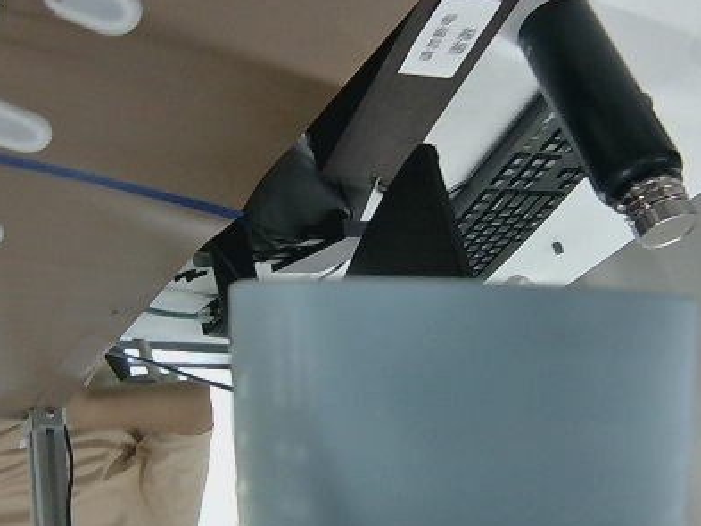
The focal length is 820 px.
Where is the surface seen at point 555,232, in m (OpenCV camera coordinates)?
(0.268, -0.040, 1.071)

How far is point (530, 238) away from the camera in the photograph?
3.488 feet

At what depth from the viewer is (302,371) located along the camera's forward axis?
117 millimetres

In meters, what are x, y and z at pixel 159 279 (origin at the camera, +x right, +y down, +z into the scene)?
(-0.165, 0.014, 0.721)

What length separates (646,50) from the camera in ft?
2.600

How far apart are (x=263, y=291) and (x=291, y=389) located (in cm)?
1.5

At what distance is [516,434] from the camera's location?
4.32 inches

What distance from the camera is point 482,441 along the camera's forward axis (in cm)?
11.0

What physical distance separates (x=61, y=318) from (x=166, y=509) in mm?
864

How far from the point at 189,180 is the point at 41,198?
10.4cm

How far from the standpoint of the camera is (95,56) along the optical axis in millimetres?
487

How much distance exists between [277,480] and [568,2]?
65.0cm

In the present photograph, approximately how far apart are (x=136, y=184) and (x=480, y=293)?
0.526m

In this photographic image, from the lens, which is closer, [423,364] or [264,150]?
[423,364]

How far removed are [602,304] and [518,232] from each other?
92.1 cm

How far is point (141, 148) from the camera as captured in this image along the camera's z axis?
1.870 ft

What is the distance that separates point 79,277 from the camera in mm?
687

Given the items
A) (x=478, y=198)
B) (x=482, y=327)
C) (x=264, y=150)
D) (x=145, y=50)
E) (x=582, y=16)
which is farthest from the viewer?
(x=478, y=198)

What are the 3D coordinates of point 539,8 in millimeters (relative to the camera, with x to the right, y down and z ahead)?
(163, -219, 696)

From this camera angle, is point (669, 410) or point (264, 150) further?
point (264, 150)

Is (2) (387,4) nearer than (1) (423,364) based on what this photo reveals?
No

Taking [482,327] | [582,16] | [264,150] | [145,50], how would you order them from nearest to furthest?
[482,327]
[145,50]
[264,150]
[582,16]

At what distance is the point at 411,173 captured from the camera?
0.605 m
